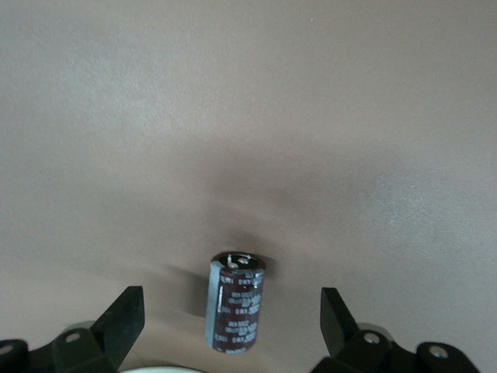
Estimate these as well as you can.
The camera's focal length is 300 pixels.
the dark electrolytic capacitor distance from lens: 15.4 centimeters
the dark electrolytic capacitor length estimate: 5.4 centimeters
width of the dark electrolytic capacitor: 2.9 centimeters
